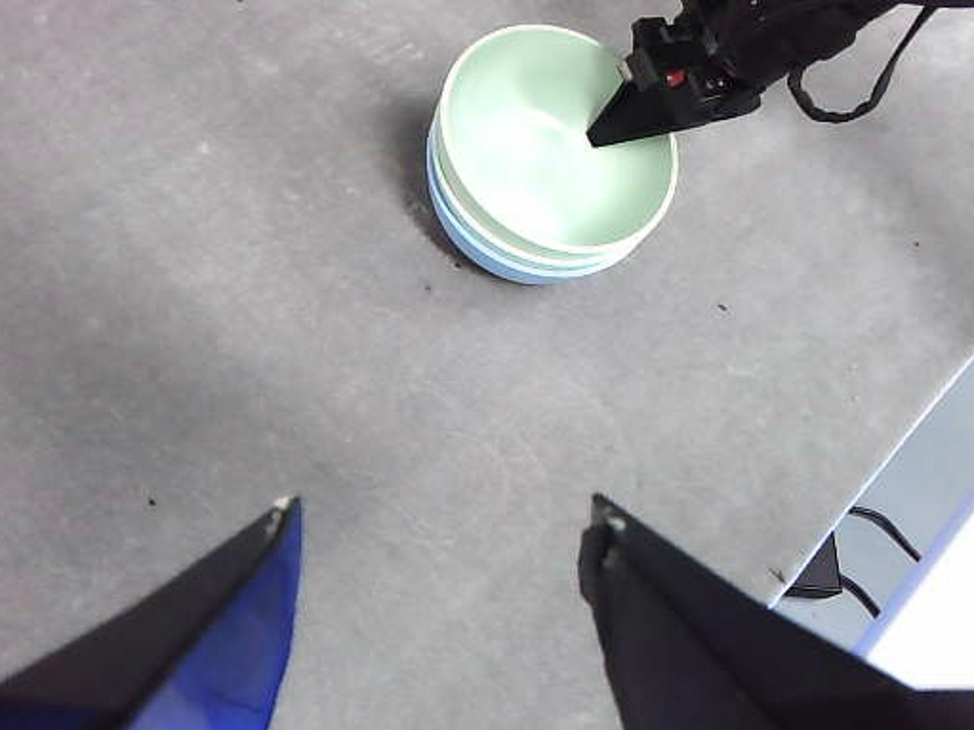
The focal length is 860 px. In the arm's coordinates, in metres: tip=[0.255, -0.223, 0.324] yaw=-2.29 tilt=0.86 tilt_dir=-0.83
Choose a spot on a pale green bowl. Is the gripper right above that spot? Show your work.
Pale green bowl: pixel (527, 92)
Spot straight below the gripper: (367, 724)
Offset right in the picture ≈ 0.081 m
Offset up in the picture ≈ 0.345 m
Picture right, in the arm's axes = (cos(yaw), sin(yaw)) = (cos(-2.29), sin(-2.29)) = (-0.659, -0.752)
Picture up, in the arm's axes = (-sin(yaw), cos(yaw)) = (0.752, -0.659)
Move = offset right × picture right + offset up × picture up = 0.081 × (-0.659, -0.752) + 0.345 × (0.752, -0.659) = (0.206, -0.288) m
New position = tip + move = (0.255, -0.223) + (0.206, -0.288) = (0.461, -0.511) m
Distance to move = √(0.206² + (-0.288)²) = 0.354 m
Lined up (within 0.02 m)? 0.354 ≥ 0.02, so no
